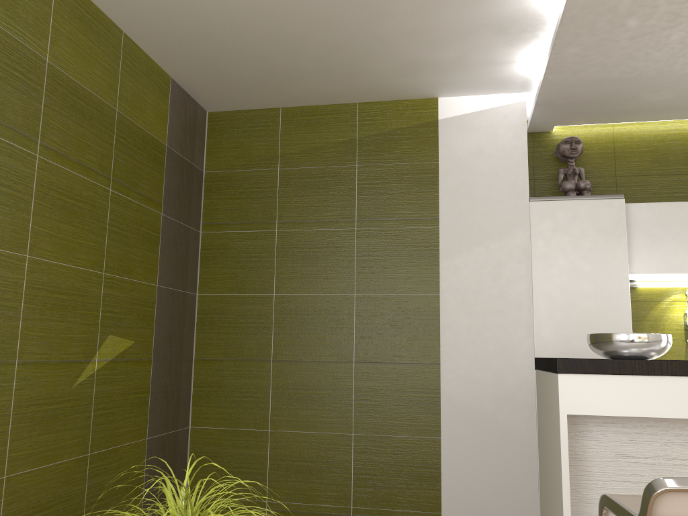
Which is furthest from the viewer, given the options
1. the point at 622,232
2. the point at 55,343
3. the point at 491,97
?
the point at 491,97

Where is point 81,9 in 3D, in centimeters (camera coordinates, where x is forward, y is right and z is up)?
(273, -120, 114)

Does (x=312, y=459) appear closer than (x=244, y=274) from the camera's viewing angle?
Yes

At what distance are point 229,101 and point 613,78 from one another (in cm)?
232

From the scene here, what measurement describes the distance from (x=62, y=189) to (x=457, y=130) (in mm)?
2309

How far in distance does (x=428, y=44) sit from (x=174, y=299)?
205 centimetres

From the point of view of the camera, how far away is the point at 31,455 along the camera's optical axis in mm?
2373

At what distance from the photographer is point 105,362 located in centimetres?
288

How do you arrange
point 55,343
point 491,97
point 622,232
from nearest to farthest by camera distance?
point 55,343 → point 622,232 → point 491,97

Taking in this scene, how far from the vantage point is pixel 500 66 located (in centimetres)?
337

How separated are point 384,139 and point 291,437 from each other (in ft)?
6.40

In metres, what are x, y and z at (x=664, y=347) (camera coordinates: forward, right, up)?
(2.29, 1.23, -0.34)

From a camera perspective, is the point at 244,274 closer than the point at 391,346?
No

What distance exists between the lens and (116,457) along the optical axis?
295 centimetres

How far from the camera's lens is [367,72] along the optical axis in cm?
346

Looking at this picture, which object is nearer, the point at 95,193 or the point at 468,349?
the point at 95,193

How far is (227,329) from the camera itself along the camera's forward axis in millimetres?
3813

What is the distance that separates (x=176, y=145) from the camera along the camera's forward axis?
363 centimetres

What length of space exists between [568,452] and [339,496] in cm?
180

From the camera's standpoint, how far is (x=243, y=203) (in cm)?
393

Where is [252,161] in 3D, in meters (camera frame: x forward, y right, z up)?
(3.96, -0.61, 0.64)

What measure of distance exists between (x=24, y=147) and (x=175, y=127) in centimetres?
134

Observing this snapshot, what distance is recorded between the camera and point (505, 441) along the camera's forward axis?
3.40 metres
